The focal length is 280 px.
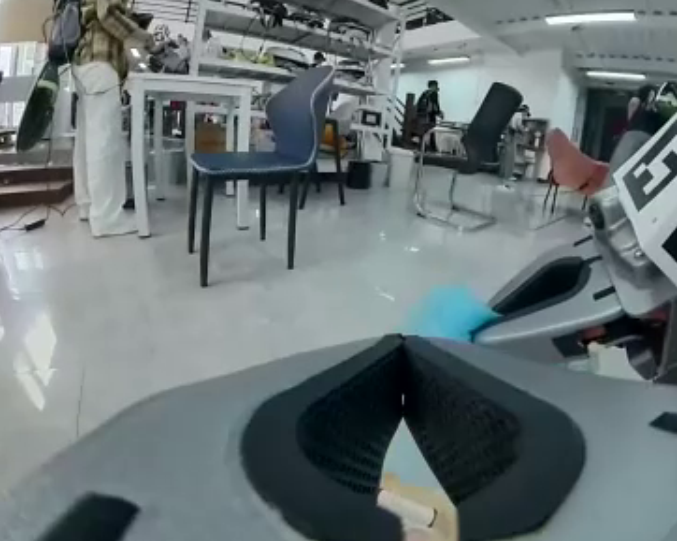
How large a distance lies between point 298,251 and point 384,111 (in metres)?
2.247

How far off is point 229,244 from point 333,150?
1.027m

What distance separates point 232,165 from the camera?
2.974ft

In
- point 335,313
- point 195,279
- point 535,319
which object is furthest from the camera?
point 195,279

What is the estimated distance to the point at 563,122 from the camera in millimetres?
3942

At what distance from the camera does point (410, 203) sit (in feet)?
7.712

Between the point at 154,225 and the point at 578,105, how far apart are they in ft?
23.682

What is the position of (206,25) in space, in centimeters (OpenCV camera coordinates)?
(-130.2, -203.2, 186.6)

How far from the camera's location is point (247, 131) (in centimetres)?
130.5

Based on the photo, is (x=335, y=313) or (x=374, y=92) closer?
(x=335, y=313)

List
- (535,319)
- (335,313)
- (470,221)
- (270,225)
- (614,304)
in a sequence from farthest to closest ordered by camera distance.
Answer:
(470,221) > (270,225) > (335,313) > (535,319) > (614,304)

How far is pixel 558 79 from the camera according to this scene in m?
3.334

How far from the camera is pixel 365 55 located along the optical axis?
7.968 feet

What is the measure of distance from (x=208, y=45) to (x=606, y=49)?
252.70 inches

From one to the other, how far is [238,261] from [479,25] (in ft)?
16.845

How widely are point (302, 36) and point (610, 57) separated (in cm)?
599.9

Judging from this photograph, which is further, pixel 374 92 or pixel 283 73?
pixel 374 92

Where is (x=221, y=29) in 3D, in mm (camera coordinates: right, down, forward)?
(-1190, -2063, 1949)

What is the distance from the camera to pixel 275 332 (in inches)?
34.06

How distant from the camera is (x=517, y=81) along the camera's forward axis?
3.837 metres

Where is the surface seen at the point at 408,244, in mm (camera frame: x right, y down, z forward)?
(376, -135, 1504)

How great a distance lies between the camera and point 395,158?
2743mm
